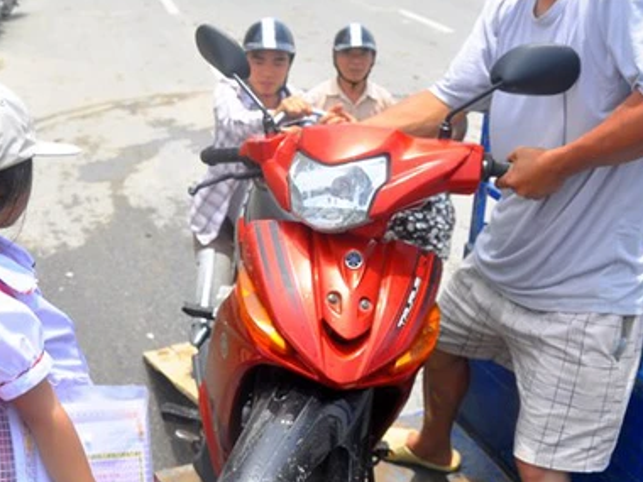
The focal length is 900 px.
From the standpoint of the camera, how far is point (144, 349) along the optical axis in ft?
13.2

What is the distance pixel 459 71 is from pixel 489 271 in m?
0.54

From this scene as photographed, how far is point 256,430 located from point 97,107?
6429 millimetres

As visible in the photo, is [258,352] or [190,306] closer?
[258,352]

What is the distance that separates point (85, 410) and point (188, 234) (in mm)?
3575

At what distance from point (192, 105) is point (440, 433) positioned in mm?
5619

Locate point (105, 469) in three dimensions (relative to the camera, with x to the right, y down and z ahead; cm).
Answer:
(-41, 44, 173)

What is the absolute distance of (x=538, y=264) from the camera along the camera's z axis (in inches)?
85.3

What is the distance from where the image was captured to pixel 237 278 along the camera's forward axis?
205cm

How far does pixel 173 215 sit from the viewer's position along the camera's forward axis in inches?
219

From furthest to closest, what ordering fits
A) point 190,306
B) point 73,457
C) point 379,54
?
1. point 379,54
2. point 190,306
3. point 73,457

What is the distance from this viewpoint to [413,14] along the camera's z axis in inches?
510

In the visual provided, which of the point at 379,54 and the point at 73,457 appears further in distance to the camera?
the point at 379,54

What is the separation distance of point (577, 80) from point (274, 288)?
0.82m

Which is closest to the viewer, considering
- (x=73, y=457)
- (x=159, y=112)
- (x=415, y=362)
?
(x=73, y=457)

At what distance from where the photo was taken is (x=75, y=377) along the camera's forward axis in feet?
5.82

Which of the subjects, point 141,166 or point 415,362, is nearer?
point 415,362

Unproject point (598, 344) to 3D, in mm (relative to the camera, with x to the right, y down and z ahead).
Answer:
(642, 239, 2105)

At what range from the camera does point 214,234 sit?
3.25 metres

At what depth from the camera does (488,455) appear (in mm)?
2959

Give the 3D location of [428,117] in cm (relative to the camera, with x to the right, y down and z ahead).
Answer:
(29, -33, 242)

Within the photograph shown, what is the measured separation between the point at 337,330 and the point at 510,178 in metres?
0.56

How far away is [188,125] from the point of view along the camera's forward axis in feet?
23.9
